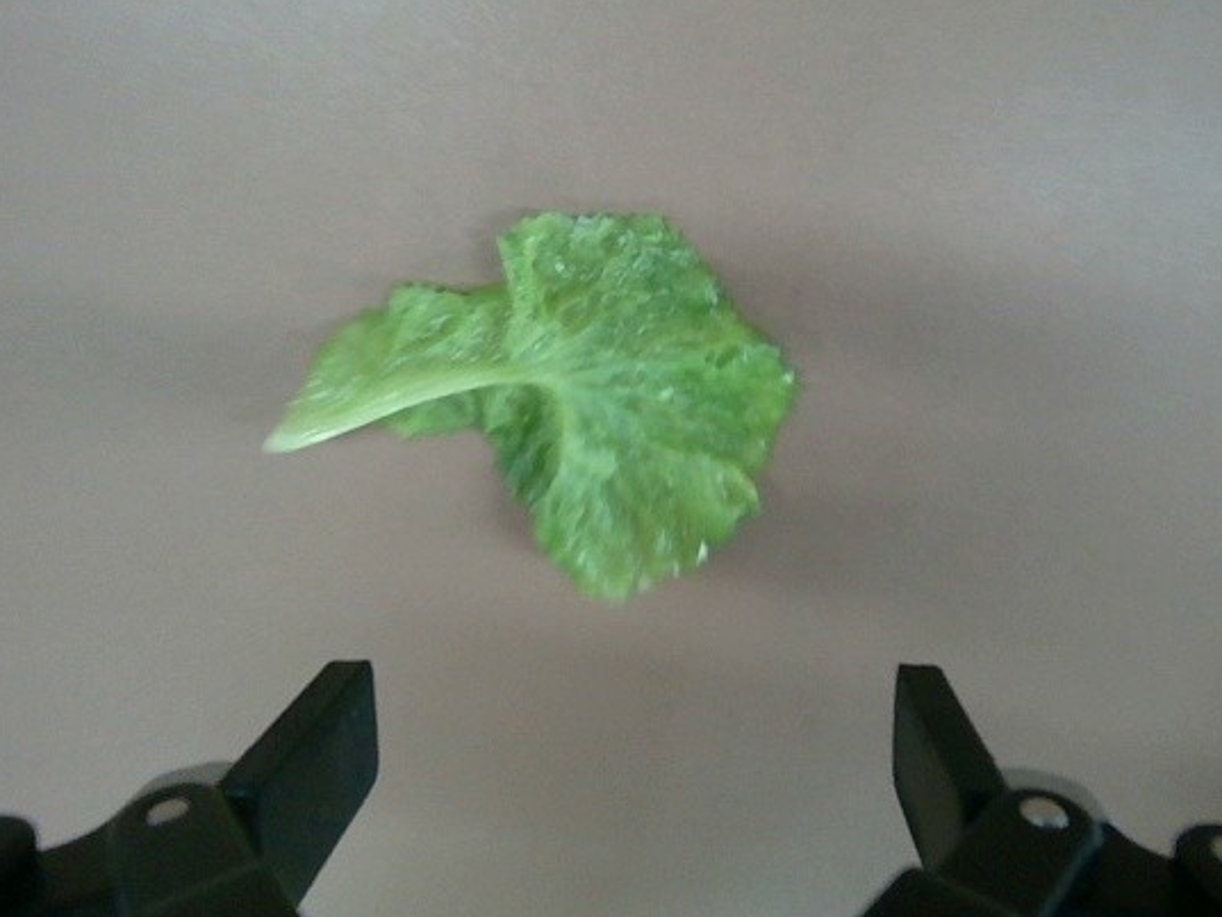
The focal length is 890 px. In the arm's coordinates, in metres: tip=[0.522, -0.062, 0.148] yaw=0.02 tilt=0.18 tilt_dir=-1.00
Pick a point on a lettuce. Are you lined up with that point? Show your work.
Lettuce: pixel (629, 403)
Spot straight below the gripper: (620, 461)
Error right in the image: about 0.004 m
Error up in the image: about 0.020 m
Image right, in the arm's axes = (cos(yaw), sin(yaw)) = (cos(0.02), sin(0.02)) = (1.000, 0.020)
Image up, in the arm's axes = (-sin(yaw), cos(yaw)) = (-0.020, 1.000)
Move = error right * image right + error up * image up = 0.004 * (1.000, 0.020) + 0.020 * (-0.020, 1.000) = (0.004, 0.020) m
Goal = tip + move = (0.522, -0.062) + (0.004, 0.020) = (0.526, -0.042) m
Length of the move = sqrt(0.004^2 + 0.020^2) = 0.02040 m
Lined up (within 0.02 m)? 0.02040 >= 0.02, so no
